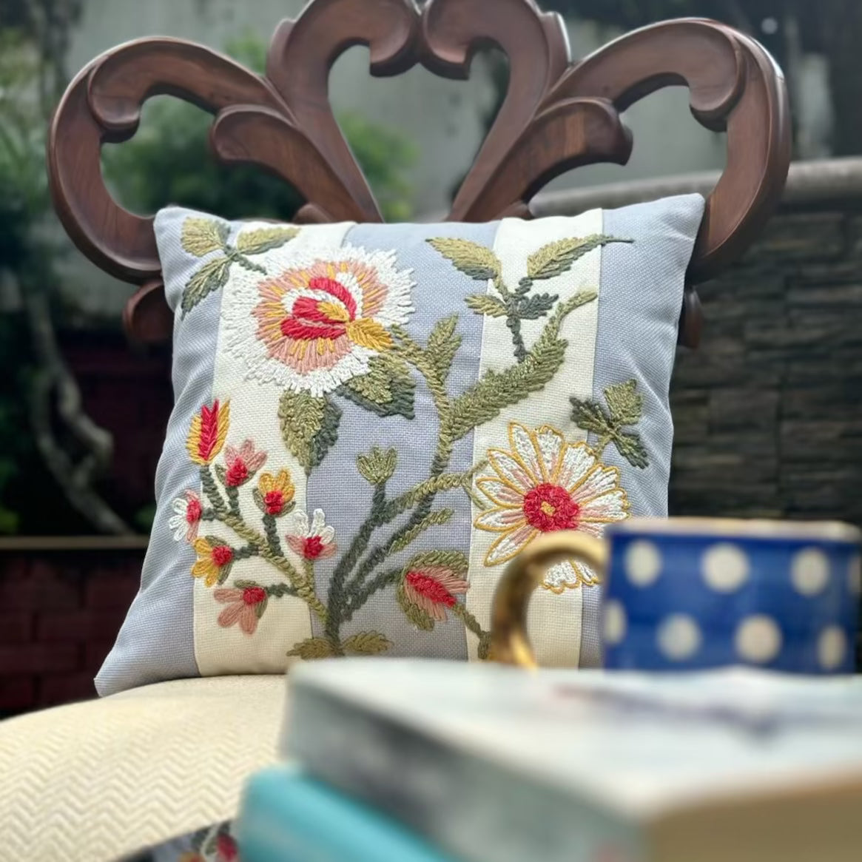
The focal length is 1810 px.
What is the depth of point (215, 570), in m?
1.305
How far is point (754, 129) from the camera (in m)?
1.433
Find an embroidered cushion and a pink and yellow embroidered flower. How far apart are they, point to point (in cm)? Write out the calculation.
Embroidered cushion: pixel (398, 432), depth ~ 129.9 cm
Pink and yellow embroidered flower: pixel (320, 318), depth ~ 135.8 cm
Difference in the image plane ~ 10.4 cm
Depth difference = 135.8 - 129.9 = 5.9 cm
Straight-line distance = sqrt(difference in the image plane**2 + depth difference**2) = sqrt(10.4**2 + 5.9**2) = 12.0 cm
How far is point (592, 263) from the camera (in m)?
1.334
